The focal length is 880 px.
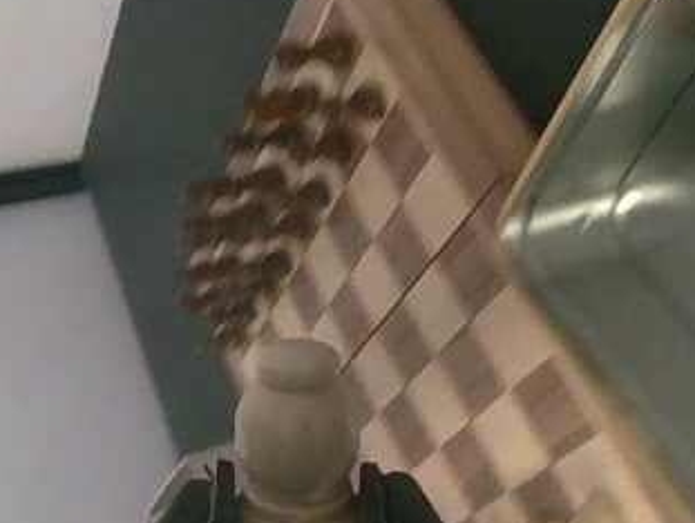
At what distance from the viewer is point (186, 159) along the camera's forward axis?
24.45 inches

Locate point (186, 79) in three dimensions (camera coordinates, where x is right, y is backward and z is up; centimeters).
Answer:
(-11.1, -59.2, 12.6)

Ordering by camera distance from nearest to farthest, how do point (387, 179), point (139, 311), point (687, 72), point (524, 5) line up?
point (687, 72) < point (524, 5) < point (387, 179) < point (139, 311)

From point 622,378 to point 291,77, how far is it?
226mm

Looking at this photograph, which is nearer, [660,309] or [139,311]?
[660,309]

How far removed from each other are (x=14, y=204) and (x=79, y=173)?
7.6cm

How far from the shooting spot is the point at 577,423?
304mm

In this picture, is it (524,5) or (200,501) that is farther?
(524,5)

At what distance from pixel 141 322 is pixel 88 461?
0.15m

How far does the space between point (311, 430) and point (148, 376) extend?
82.3cm

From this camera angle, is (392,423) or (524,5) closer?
(524,5)

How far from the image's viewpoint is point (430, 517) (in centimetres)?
8.1

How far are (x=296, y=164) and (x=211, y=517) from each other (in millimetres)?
361

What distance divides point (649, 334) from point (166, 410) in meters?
0.57

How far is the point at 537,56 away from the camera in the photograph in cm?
31.8

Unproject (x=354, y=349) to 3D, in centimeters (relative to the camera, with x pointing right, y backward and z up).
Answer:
(0.2, -41.9, -4.1)

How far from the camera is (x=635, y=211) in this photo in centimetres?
29.2

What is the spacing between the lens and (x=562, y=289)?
273 millimetres

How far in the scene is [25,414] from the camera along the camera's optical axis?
81.2 centimetres

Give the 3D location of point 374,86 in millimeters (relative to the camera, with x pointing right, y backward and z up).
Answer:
(11, -359, 72)

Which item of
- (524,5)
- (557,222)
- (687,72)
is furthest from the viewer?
(524,5)

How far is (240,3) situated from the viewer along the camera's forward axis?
50.4 cm

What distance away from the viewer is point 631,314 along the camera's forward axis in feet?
0.91
